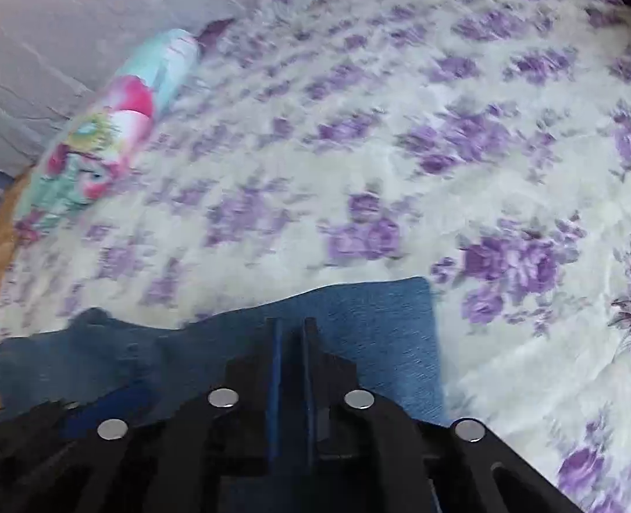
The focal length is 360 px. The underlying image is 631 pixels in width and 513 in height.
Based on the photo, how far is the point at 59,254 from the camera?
0.44 m

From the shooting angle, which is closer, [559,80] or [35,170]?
[559,80]

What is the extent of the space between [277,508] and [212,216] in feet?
0.73

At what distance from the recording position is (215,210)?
0.28 meters

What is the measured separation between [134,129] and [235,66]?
8.21 inches

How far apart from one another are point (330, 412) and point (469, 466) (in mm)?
34

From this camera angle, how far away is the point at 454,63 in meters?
0.23

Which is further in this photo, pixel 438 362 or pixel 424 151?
pixel 424 151

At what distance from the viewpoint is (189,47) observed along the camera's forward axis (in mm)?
626

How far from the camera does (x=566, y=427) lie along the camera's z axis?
0.08 m

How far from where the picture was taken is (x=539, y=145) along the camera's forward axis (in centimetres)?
15.3

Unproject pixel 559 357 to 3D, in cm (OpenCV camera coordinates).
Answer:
(8.4, 3.5, 9.9)

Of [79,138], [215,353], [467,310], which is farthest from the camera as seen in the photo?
[79,138]

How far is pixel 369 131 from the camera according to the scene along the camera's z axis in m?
0.23

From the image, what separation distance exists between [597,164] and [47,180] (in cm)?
69.7

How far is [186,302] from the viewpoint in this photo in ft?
0.73

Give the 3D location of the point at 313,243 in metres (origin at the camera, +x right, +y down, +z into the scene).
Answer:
(-0.001, -0.007, 0.193)

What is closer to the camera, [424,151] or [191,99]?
[424,151]

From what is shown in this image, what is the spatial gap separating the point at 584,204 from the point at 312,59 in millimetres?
352

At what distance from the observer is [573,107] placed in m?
0.15

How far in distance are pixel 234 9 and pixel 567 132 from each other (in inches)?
28.44

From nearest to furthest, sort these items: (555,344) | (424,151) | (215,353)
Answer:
(555,344), (215,353), (424,151)

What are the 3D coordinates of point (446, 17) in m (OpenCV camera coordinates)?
(0.136, -0.236, 0.285)
